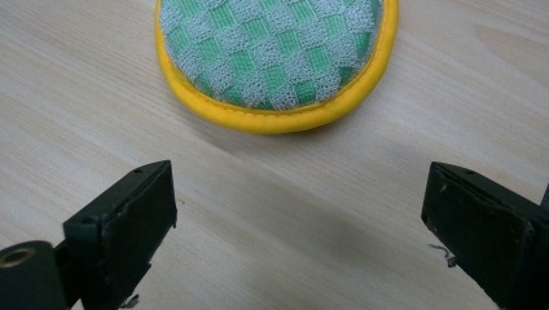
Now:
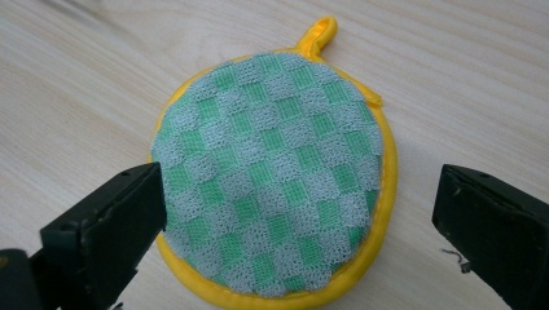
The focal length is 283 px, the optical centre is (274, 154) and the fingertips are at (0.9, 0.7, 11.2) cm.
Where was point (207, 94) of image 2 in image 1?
out of view
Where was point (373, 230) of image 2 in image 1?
[376, 56]
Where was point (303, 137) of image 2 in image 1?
out of view
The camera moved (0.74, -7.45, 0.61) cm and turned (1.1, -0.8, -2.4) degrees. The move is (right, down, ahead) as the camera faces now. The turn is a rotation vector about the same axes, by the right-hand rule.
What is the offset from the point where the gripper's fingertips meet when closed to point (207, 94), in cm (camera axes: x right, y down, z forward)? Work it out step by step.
Match in image 1: out of view, so can't triangulate
Depth by eye ~ 12.2 cm
Right of the camera = (x - centre x) * depth / focal length = (207 - 274) * 12.2 / 283 = -2.9 cm
Down from the camera = (y - centre y) * depth / focal length = (94 - 154) * 12.2 / 283 = -2.6 cm
Offset = (right, down, depth) - fingertips = (-2.9, -2.6, 12.2) - (0.9, 0.7, 11.2) = (-3.8, -3.3, 1.0) cm
Between the fingers? no
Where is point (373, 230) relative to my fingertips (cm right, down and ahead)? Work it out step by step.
Match in image 1: (376, 56)
Lens distortion: small
Without the rotation = (376, 56) rotated by (-1.1, 0.8, 2.4) degrees = (384, 66)
Shift in y = 66 - 230 = -164 px
Pixels from centre = 66 - 154 = -88 px
Depth = (focal length * move down - pixels from centre * move ahead) / shift = (283 * (-7.45) - (-88) * 0.61) / (-164) = (-2108.35 - (-53.68)) / (-164) = -2054.67 / (-164) = 12.5 cm
Right of the camera = (x - centre x) * depth / focal length = (373 - 274) * 12.5 / 283 = 4.4 cm
Down from the camera = (y - centre y) * depth / focal length = (230 - 154) * 12.5 / 283 = 3.4 cm
Offset = (right, down, depth) - fingertips = (4.4, 3.4, 12.5) - (0.9, 0.7, 11.2) = (3.5, 2.7, 1.3) cm
Between the fingers? no
